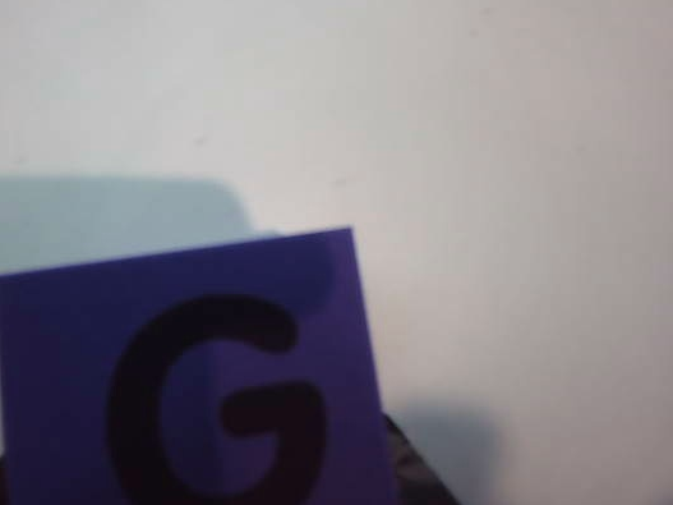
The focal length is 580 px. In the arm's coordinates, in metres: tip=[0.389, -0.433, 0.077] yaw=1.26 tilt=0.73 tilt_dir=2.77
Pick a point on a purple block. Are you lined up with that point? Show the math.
Purple block: pixel (201, 377)
Spot straight below the gripper: (218, 436)
Gap right in the picture ≈ -0.001 m
Gap up in the picture ≈ 0.011 m
Picture right, in the arm's axes = (cos(yaw), sin(yaw)) = (cos(1.26), sin(1.26)) = (0.306, 0.952)
Picture up, in the arm's axes = (-sin(yaw), cos(yaw)) = (-0.952, 0.306)
Move = gap right * picture right + gap up * picture up = -0.001 * (0.306, 0.952) + 0.011 * (-0.952, 0.306) = (-0.011, 0.002) m
Goal = tip + move = (0.389, -0.433) + (-0.011, 0.002) = (0.378, -0.431) m
Length of the move = sqrt((-0.011)^2 + 0.002^2) = 0.011 m
Lined up (within 0.02 m)? 0.011 < 0.02, so yes
